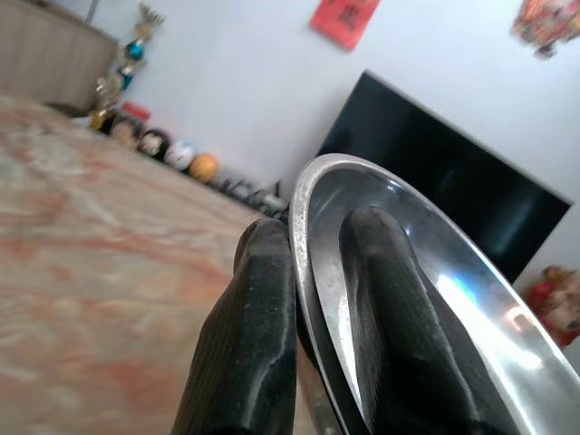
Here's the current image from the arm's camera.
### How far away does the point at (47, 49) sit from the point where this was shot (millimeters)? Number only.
1002

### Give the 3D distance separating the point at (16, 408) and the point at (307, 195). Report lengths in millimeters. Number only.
235

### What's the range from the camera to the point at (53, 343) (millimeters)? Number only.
271

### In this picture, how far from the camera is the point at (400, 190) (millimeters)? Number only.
197

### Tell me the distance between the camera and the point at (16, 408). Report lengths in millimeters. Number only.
220

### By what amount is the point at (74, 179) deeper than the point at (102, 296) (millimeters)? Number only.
182

